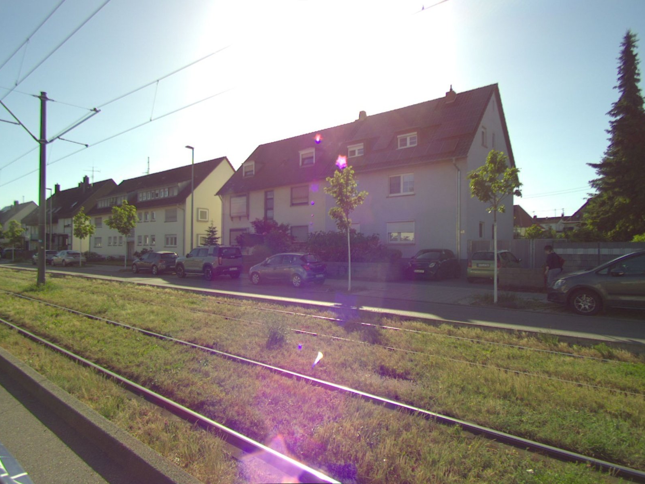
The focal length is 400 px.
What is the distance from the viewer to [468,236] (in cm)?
2246

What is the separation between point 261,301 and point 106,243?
48.0 metres

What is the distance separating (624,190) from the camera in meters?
23.0

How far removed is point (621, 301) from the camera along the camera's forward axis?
32.6ft

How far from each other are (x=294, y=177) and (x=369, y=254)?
1079cm

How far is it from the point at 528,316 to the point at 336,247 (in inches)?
526

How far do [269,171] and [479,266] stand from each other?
813 inches

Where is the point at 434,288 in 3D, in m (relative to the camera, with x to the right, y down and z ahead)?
(4.28, 1.76, 15.64)

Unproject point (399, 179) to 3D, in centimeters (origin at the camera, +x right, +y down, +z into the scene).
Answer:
(474, -376, 2504)

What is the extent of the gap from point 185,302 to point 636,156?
2472 centimetres

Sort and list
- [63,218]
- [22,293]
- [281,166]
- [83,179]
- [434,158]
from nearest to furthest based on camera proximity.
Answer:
[22,293]
[434,158]
[281,166]
[63,218]
[83,179]

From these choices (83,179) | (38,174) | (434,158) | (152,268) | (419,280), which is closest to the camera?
(38,174)

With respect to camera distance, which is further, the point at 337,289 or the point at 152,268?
the point at 152,268

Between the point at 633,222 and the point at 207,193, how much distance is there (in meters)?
35.5

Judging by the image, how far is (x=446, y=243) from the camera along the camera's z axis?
23081 millimetres

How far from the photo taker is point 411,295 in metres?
14.3

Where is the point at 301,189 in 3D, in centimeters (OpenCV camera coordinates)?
(-161, -382, 3015)

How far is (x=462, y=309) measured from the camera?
10.9 meters

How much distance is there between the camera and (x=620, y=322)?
9126 millimetres

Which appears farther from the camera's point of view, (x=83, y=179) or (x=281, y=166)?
(x=83, y=179)

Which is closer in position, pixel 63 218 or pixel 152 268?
pixel 152 268

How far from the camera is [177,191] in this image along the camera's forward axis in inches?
1644

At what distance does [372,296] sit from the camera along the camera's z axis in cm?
1425
